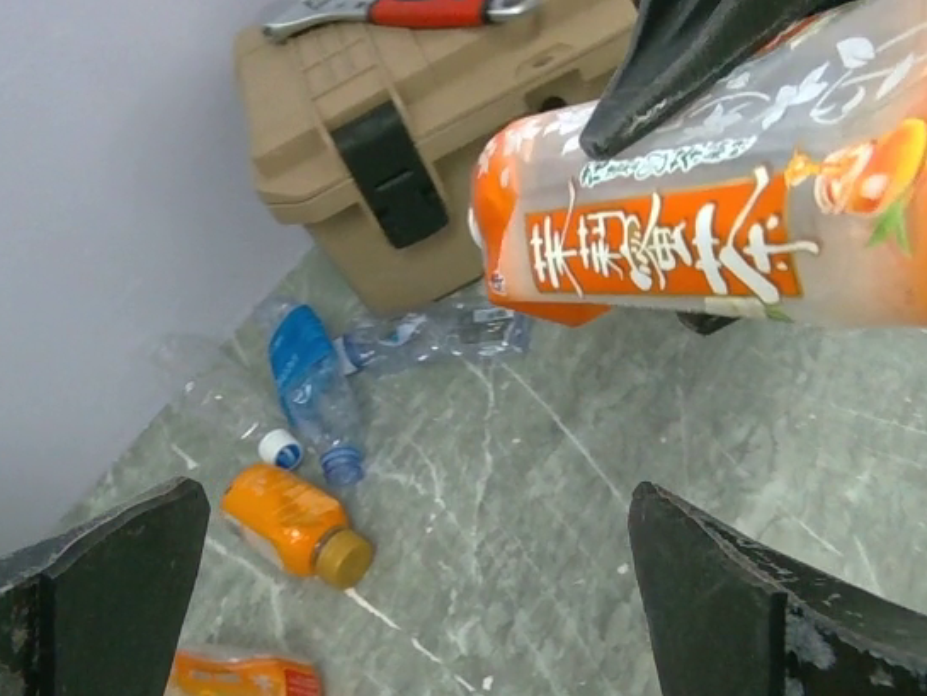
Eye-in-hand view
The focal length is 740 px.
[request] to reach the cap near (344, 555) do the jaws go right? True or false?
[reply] false
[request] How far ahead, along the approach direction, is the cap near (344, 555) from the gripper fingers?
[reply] 16.3 centimeters
